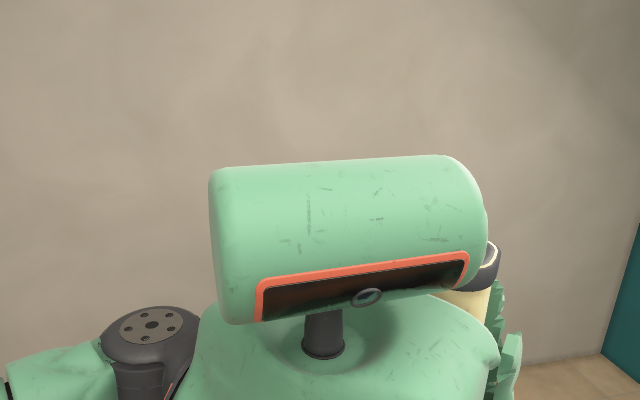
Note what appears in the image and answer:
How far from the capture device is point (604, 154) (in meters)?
1.83

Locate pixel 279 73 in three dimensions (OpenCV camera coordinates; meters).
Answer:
(-0.131, -0.409, 1.400)

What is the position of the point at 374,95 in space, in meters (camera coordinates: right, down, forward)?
(0.189, -0.362, 1.500)

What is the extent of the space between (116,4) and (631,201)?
7.172 ft

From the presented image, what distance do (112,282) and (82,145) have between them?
48.6 cm

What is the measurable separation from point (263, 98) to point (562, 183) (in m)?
1.30

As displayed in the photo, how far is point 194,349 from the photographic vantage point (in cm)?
50.6

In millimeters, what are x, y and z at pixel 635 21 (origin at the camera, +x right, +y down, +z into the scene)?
(1199, -678, 1646)

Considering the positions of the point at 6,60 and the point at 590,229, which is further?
the point at 590,229

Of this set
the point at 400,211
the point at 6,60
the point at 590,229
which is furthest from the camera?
the point at 590,229

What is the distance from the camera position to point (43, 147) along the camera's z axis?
1.31 m

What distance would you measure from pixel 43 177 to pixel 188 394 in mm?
1167

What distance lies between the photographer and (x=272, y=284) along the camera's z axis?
0.28 metres

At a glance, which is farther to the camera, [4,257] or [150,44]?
[4,257]

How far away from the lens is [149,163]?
1399mm

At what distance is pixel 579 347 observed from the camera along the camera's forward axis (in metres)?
2.21

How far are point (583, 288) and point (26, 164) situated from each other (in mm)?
2343

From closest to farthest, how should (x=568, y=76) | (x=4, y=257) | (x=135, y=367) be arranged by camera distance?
(x=135, y=367), (x=4, y=257), (x=568, y=76)

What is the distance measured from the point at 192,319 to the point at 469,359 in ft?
1.16

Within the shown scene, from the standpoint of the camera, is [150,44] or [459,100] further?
[459,100]

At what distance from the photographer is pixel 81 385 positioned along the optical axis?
0.47 metres

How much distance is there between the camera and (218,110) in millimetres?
1394

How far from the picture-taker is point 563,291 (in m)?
2.05
